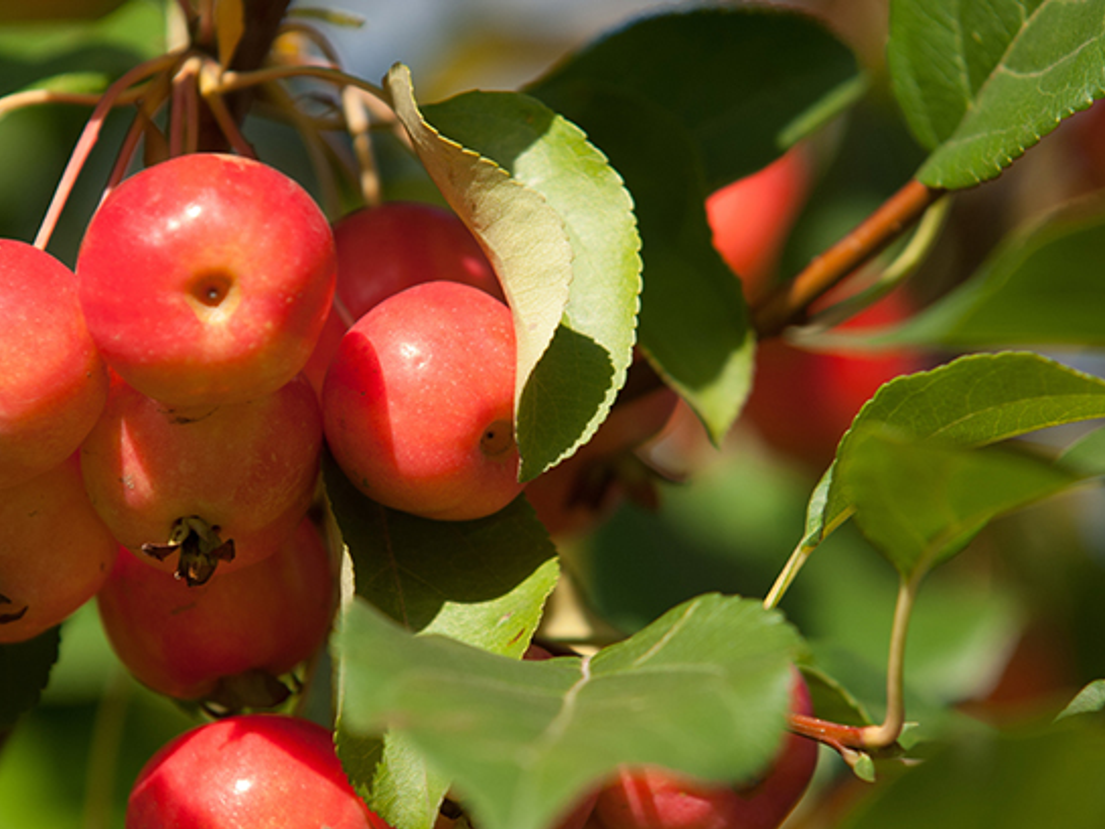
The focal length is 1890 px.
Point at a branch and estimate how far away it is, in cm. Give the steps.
Location: (842, 258)
Edge pixels: (757, 329), (929, 187)
Apparent size = √((929 - 757)² + (329 - 187)²) = 223 px
Real size ≈ 3.4 cm
Distance = focal length × real size / apparent size = 1890 × 3.4 / 223 = 28.8 cm
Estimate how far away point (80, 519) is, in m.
0.230
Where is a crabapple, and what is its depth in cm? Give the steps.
Location: (207, 278)
Edge pixels: (98, 345), (319, 211)
Apparent size = √((319 - 98)² + (345 - 211)²) = 258 px
Real size ≈ 2.9 cm
Distance = focal length × real size / apparent size = 1890 × 2.9 / 258 = 21.2 cm
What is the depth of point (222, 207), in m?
0.211
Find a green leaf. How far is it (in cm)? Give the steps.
Location: (574, 708)
Edge pixels: (347, 724), (785, 696)
Apparent size = √((785 - 347)² + (724 - 696)²) = 439 px
Real size ≈ 4.2 cm
Distance = focal length × real size / apparent size = 1890 × 4.2 / 439 = 18.1 cm
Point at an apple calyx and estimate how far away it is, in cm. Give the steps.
Location: (193, 550)
Edge pixels: (144, 544), (234, 554)
Apparent size = √((234 - 144)² + (554 - 544)²) = 91 px
Real size ≈ 1.1 cm
Distance = focal length × real size / apparent size = 1890 × 1.1 / 91 = 22.8 cm
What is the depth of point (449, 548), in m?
0.237
